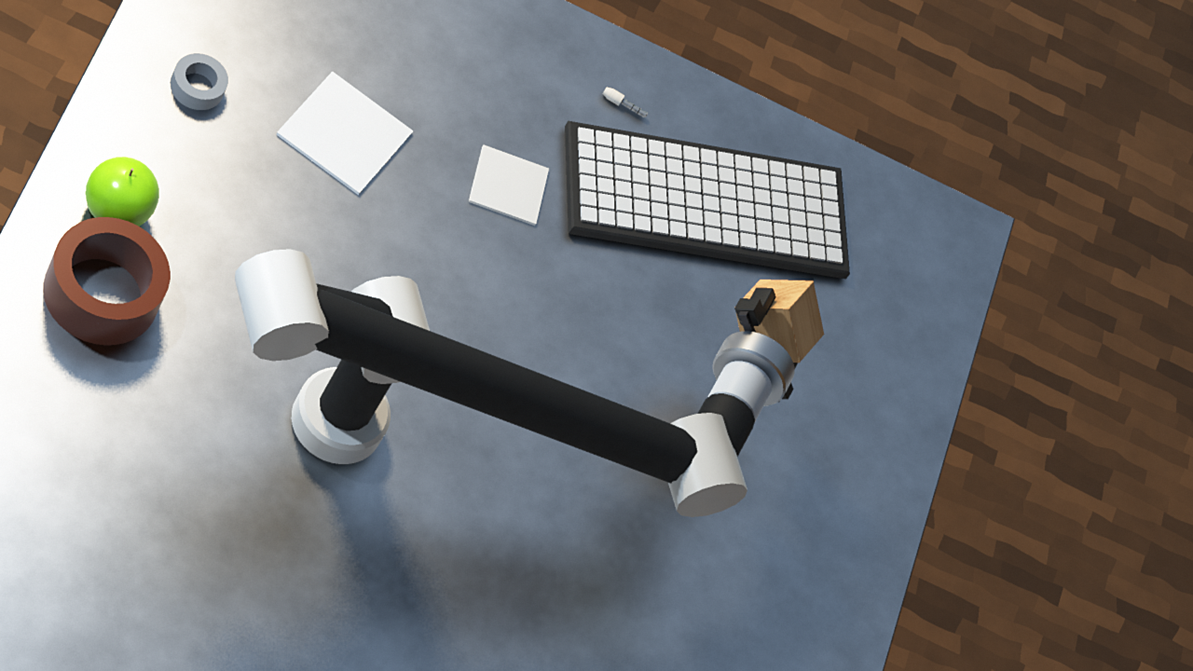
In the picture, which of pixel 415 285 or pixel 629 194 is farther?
pixel 629 194

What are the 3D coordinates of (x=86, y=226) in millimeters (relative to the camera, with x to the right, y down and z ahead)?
(-472, -100, 3130)

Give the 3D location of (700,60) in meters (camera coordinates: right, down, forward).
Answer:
(0.142, -0.376, 4.614)

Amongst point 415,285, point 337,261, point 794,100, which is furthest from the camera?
point 794,100

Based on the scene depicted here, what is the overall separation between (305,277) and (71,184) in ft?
1.278

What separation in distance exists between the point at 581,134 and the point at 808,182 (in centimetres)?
25.0

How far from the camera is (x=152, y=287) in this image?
3121 millimetres

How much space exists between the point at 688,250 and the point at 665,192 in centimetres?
6.5

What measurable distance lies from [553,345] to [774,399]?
0.797 ft

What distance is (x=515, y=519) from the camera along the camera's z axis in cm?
318.7

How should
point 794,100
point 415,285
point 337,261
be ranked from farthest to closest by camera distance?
point 794,100 → point 337,261 → point 415,285

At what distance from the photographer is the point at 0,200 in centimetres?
412.5

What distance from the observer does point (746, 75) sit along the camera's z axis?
4629mm

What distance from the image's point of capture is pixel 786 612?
10.621ft

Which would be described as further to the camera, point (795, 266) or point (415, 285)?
point (795, 266)

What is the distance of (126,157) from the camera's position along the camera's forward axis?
3.176 m

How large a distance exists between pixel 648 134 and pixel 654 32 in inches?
46.25

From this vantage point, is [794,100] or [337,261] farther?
[794,100]

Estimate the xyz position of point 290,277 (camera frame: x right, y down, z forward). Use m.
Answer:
(-0.263, -0.050, 2.907)

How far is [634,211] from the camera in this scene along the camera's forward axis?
3.398m

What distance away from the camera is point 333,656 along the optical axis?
10.003ft

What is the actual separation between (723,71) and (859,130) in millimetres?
206

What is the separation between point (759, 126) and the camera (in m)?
3.528
